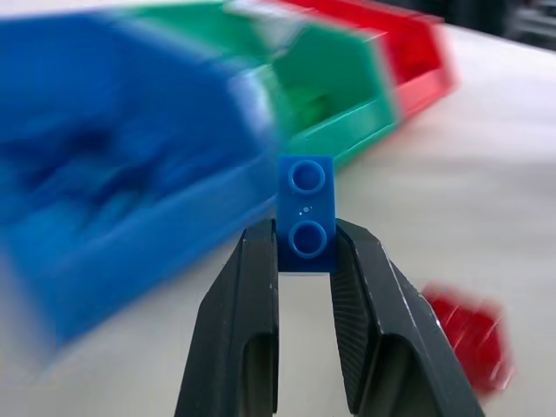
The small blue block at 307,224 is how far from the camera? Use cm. It's roughly 8.8 centimetres from the lens.
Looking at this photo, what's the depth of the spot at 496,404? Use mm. Roughly 135 millimetres from the viewpoint.
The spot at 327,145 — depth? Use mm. It's roughly 198 millimetres from the lens.
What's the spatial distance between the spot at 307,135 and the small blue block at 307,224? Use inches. Roughly 4.2 inches.
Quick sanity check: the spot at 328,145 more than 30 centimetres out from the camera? No
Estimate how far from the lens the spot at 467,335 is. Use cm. About 13.7 centimetres from the camera.
